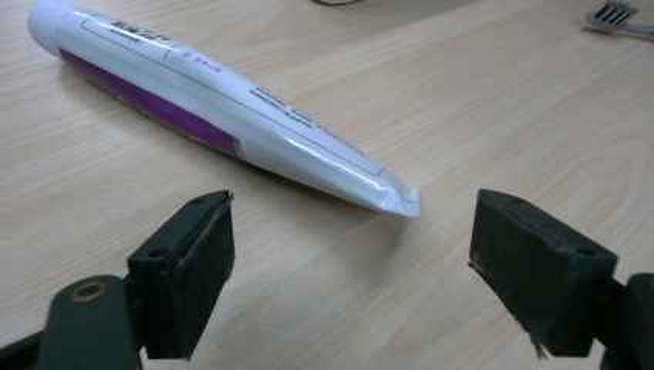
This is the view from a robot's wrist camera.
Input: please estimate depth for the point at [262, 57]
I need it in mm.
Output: About 197 millimeters
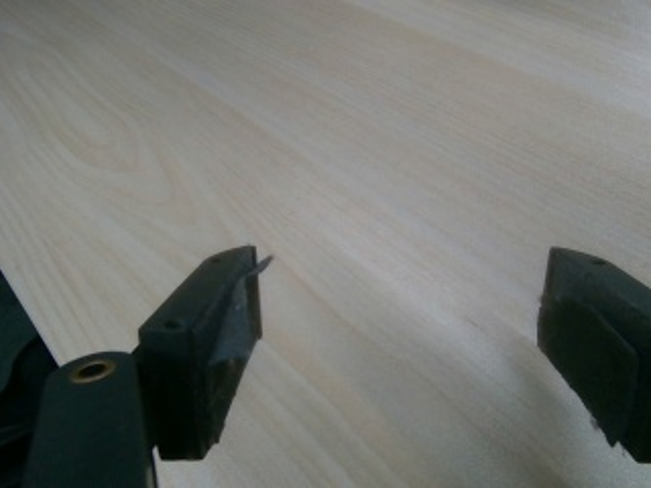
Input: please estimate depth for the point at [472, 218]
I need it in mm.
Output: About 141 millimeters
